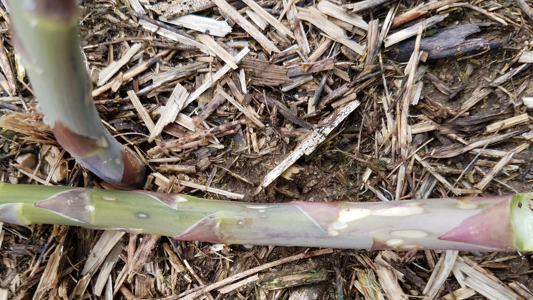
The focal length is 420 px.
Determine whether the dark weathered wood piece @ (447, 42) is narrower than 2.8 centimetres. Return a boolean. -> True
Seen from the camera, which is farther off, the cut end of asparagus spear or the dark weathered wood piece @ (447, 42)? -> The dark weathered wood piece is more distant.
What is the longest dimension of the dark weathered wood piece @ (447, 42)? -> About 4.0 centimetres.
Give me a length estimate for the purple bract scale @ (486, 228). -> Estimated 2.1 centimetres.
